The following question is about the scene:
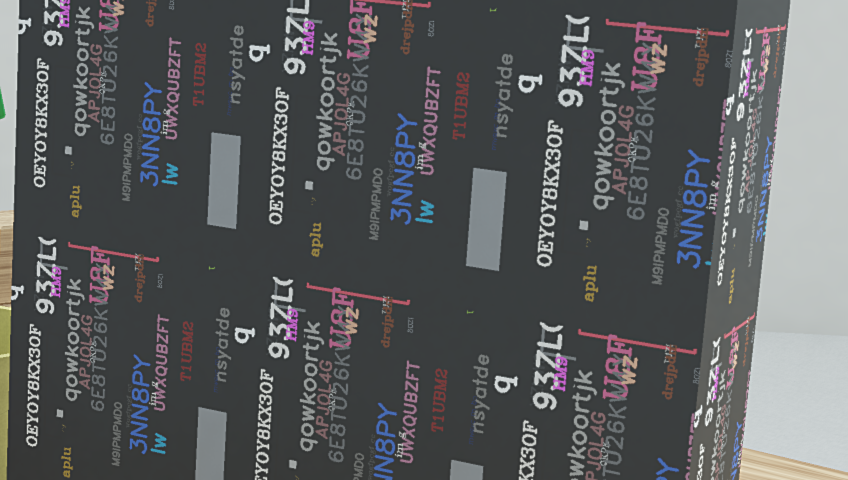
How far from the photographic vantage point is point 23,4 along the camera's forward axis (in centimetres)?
52.1

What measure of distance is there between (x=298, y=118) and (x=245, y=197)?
0.029 m

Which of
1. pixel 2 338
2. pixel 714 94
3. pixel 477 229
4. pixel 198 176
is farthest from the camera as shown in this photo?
pixel 2 338

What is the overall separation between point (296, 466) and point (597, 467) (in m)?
0.091

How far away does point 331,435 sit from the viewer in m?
0.498

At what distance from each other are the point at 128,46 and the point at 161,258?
62 millimetres

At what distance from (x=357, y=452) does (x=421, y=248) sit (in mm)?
62

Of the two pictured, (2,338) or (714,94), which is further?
(2,338)

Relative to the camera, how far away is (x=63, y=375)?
534mm

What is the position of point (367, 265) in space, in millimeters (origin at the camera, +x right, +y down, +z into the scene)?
(-15, 7, 485)

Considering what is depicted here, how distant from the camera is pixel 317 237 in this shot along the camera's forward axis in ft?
1.609

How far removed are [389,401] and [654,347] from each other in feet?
0.258

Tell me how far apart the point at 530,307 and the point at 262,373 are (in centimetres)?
8.6

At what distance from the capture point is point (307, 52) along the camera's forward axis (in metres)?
0.484

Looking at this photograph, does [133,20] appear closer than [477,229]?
No

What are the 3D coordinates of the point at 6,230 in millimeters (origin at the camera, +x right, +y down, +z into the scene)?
(-233, -5, 988)

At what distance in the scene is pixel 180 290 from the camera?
51.2cm

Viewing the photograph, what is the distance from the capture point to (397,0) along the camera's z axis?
47.0 cm

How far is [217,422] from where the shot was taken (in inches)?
20.20

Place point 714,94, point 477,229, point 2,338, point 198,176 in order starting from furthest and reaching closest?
point 2,338 → point 198,176 → point 477,229 → point 714,94

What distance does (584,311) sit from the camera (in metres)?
0.460

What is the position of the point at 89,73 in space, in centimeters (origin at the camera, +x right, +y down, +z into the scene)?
(-9.7, -4.8, 51.5)
